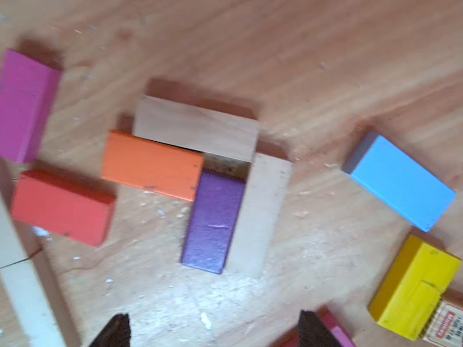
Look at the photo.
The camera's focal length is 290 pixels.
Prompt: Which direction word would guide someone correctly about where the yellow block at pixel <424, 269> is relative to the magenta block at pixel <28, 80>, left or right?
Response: right

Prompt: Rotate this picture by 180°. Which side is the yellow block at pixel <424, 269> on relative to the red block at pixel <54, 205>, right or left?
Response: left

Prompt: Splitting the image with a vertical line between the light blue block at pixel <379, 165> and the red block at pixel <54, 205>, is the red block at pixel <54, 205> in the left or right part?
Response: left

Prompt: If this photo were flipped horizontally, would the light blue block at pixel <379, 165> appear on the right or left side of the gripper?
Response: left

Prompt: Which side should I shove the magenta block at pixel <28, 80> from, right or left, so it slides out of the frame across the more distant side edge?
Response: left

